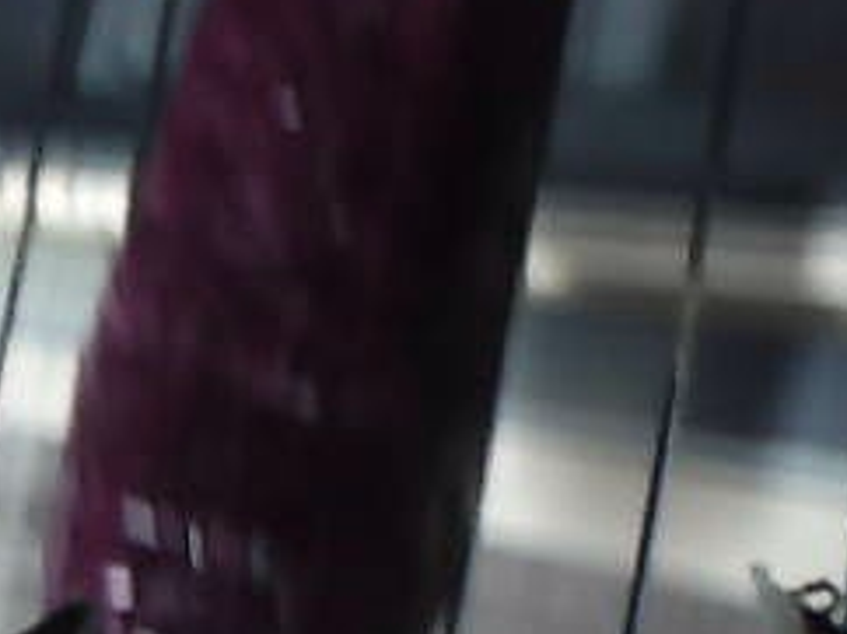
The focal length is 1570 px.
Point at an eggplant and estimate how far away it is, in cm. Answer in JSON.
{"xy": [299, 418], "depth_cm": 15.5}
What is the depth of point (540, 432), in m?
0.27
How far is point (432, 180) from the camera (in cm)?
16.2
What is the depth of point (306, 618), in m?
0.15
